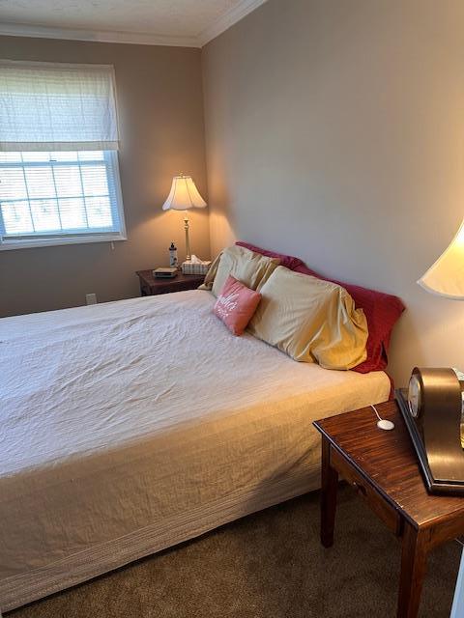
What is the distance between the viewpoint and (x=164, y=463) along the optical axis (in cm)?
154

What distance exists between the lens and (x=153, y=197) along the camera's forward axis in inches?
151

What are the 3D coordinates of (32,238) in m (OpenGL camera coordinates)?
(-1.69, 0.60, -3.56)

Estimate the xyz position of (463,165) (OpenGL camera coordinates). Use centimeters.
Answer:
(86, 53, -156)

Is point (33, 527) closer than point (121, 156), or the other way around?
point (33, 527)

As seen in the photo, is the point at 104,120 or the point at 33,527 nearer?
the point at 33,527

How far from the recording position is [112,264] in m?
3.85

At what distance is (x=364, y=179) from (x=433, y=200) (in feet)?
1.40

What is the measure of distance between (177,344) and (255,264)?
765 mm

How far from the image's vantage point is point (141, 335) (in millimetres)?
2453

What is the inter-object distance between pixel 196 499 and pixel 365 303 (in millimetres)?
1149

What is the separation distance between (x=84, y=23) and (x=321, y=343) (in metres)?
2.96

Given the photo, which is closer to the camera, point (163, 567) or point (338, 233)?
point (163, 567)

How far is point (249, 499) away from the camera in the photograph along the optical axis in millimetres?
1738

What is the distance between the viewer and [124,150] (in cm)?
363

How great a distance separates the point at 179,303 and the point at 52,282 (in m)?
1.42

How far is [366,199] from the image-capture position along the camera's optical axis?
6.69ft

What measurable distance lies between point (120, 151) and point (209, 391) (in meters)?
2.63

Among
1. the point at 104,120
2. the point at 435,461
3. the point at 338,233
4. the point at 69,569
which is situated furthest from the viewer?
the point at 104,120

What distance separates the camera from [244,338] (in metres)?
2.35

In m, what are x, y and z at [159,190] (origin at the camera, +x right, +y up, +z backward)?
(-0.66, 1.08, -3.84)

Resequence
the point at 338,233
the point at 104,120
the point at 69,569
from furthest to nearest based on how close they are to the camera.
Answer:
the point at 104,120 → the point at 338,233 → the point at 69,569

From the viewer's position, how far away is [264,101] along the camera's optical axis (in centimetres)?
279
